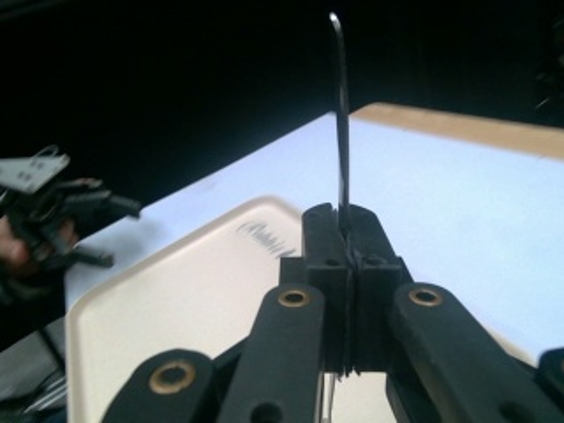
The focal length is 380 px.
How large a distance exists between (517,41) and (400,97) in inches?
17.63

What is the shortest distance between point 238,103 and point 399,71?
639 mm

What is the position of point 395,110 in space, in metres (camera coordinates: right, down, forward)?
(0.204, -0.182, 0.675)

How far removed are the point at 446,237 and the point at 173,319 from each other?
0.872ft

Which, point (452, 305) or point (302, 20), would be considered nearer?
point (452, 305)

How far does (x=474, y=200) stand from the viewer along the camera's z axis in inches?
14.67

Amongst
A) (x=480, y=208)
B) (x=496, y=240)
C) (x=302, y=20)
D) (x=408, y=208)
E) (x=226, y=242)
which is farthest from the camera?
(x=302, y=20)

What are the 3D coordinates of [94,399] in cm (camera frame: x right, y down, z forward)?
(-15.3, 15.3, 31.8)

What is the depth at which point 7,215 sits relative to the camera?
1.421 ft

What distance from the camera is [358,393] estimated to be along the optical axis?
0.25 meters

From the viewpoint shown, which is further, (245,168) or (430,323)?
(245,168)

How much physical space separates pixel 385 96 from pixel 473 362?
152.5cm

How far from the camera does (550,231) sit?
12.09 inches

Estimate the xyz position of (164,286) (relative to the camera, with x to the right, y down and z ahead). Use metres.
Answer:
(-0.125, 0.080, 0.416)

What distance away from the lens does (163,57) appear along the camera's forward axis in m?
1.06

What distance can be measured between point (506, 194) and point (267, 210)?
0.27 meters

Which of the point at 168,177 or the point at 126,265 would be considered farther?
the point at 168,177

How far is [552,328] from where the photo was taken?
0.791 feet

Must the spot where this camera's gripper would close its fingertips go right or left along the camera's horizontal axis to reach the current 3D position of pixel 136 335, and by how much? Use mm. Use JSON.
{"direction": "left", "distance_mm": 151}

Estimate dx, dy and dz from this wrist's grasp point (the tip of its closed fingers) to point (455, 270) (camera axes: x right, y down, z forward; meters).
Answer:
(0.128, 0.042, 0.196)

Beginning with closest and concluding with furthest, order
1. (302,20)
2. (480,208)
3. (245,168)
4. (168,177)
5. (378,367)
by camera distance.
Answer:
(378,367), (480,208), (245,168), (168,177), (302,20)

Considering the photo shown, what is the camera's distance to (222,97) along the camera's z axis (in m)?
1.19

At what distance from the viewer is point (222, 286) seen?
0.39m

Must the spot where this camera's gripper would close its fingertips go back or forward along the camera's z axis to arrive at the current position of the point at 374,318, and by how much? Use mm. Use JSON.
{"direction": "back", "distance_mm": 34}

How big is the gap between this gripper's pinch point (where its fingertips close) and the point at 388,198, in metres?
0.33

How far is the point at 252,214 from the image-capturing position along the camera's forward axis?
485 millimetres

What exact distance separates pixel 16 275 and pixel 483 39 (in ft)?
5.05
